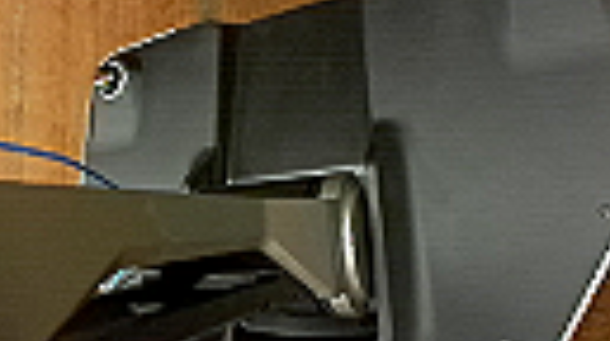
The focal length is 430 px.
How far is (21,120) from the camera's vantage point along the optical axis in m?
1.133

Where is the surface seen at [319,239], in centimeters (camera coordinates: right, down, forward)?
(1.0, 4.9, 30.8)

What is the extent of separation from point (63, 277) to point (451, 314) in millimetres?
310

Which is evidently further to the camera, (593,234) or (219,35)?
(219,35)

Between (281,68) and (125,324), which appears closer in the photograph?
(125,324)

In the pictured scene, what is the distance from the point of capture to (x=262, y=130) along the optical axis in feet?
1.667

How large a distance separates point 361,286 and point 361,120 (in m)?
0.178

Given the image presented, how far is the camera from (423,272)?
14.53 inches

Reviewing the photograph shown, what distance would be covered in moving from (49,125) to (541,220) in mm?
1124

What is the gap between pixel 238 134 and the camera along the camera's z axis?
1.710 ft

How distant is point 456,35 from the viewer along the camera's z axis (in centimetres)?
40.8

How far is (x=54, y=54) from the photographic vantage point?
3.575 feet

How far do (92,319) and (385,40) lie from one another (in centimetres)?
36.4

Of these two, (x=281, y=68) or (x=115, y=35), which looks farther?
(x=115, y=35)

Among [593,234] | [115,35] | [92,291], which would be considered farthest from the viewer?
[115,35]

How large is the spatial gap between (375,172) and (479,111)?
0.111 m

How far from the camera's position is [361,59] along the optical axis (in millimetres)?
460

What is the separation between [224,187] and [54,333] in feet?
1.220

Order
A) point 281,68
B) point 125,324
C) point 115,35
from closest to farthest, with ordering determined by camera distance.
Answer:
point 125,324 → point 281,68 → point 115,35

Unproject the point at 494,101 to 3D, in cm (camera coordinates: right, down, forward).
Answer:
(17.0, -6.2, 38.6)

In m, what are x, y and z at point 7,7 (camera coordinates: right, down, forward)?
(-0.842, -0.463, 1.194)

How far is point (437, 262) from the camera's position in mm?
369

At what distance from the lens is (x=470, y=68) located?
1.304ft
